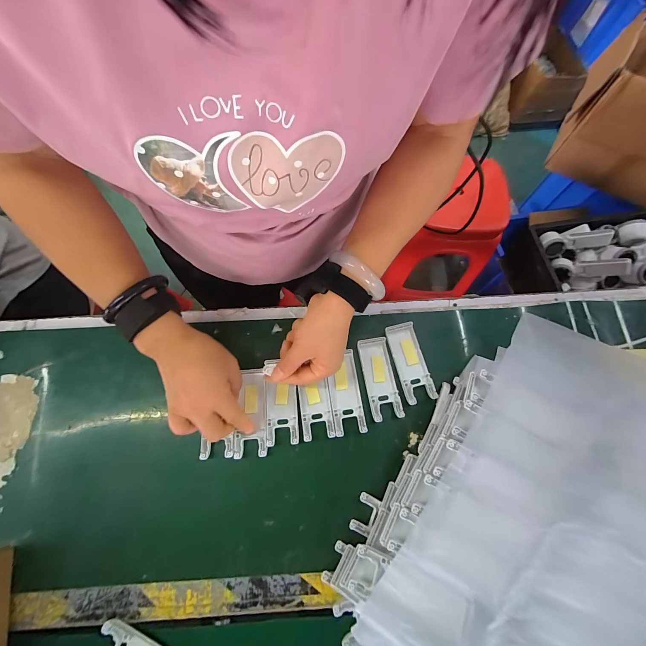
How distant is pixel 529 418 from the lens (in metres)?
0.294

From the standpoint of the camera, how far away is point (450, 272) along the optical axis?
1342 mm

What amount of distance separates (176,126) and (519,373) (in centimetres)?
37.2

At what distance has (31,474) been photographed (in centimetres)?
35.9

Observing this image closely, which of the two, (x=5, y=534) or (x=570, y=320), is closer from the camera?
(x=5, y=534)

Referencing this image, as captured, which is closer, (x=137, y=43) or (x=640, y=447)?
(x=137, y=43)

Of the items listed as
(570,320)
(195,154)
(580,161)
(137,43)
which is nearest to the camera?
(137,43)

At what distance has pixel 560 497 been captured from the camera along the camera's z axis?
0.267m

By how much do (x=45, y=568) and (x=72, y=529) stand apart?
1.61 inches

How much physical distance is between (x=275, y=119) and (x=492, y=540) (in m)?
0.377

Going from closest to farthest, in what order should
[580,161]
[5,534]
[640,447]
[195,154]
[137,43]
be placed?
1. [137,43]
2. [195,154]
3. [640,447]
4. [5,534]
5. [580,161]

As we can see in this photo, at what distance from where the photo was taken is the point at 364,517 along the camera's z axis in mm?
334

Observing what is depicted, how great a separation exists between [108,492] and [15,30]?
0.418 metres

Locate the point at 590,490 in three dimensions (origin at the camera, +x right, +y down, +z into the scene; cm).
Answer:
(24.5, 15.3, 26.8)

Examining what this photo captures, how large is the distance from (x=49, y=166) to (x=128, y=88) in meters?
0.159

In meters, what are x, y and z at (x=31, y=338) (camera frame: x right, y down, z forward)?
(-0.409, 0.023, 0.417)

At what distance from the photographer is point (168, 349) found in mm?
296

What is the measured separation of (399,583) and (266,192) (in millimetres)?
357

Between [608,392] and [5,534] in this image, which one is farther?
[5,534]

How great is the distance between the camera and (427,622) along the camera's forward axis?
10.14 inches

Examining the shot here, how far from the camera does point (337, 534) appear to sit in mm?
326

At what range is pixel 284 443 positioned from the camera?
0.366 meters

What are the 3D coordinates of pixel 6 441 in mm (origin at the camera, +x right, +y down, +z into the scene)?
(-395, 148, 370)
